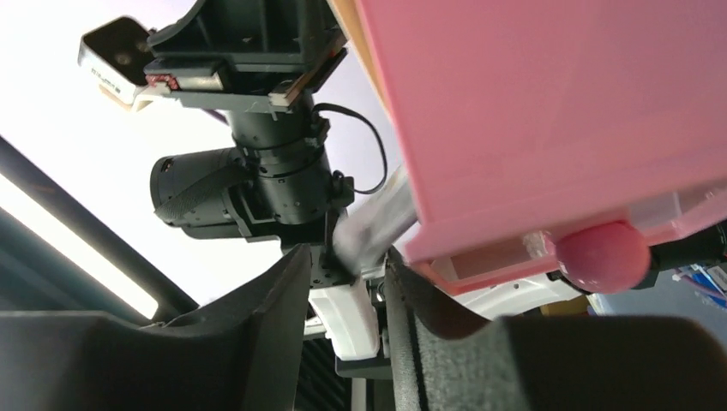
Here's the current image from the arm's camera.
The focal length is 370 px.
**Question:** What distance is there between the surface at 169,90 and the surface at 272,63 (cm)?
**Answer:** 6.8

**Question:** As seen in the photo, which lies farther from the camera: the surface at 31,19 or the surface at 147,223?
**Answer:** surface at 147,223

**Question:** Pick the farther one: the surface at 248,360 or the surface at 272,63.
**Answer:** surface at 272,63

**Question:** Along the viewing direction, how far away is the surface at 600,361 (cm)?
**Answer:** 3.1

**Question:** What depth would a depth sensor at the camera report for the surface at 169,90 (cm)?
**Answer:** 20.9

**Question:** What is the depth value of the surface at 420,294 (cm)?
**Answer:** 8.9

